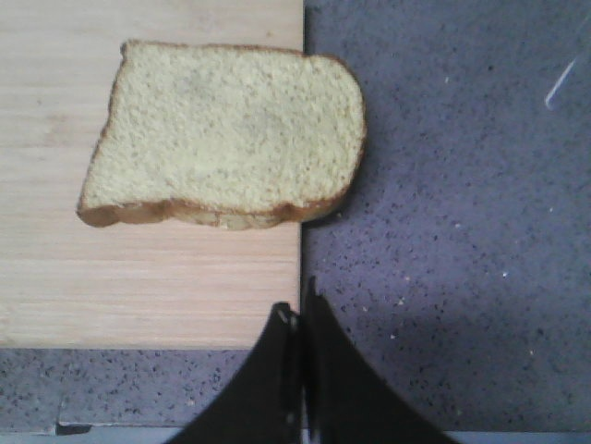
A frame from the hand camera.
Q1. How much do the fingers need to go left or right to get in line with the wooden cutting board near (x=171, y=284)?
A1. 6.4 cm to the left, approximately.

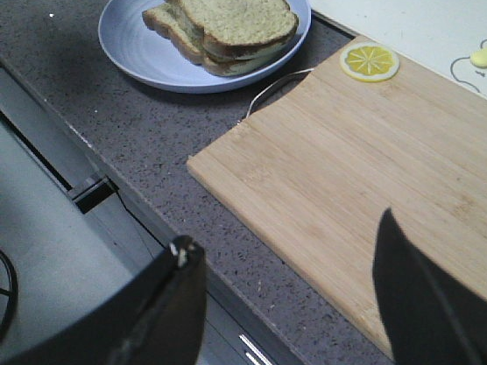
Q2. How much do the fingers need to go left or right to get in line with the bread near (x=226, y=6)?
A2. 5.6 cm to the left, approximately.

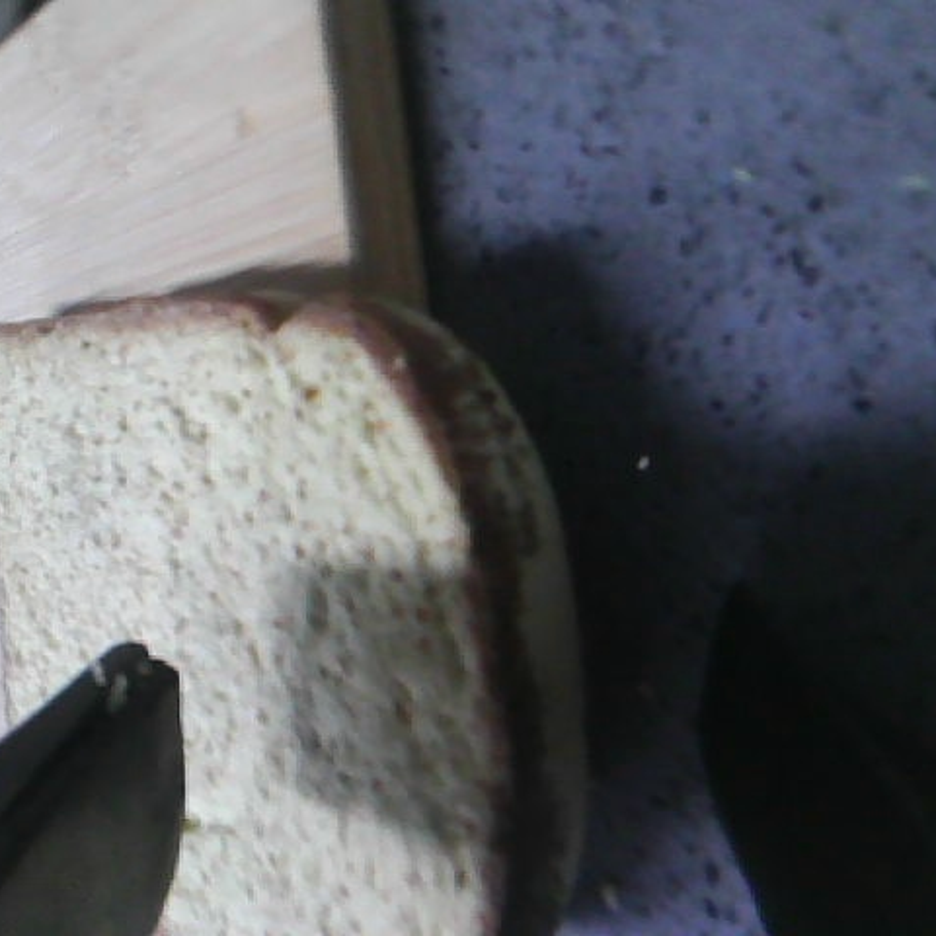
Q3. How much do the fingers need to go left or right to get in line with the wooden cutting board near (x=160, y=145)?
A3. 5.2 cm to the left, approximately.

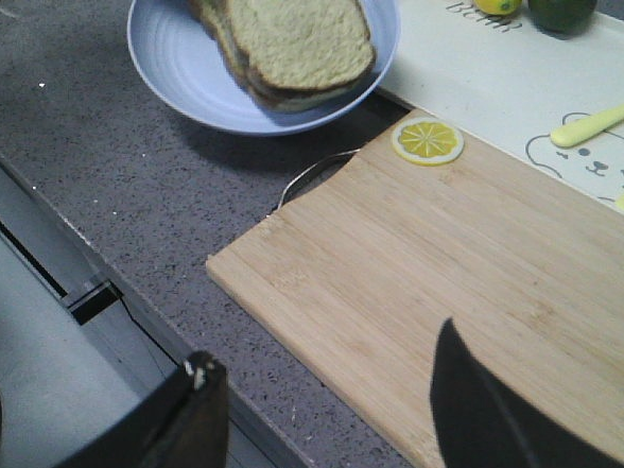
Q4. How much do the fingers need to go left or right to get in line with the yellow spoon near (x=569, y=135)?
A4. 20.9 cm to the right, approximately.

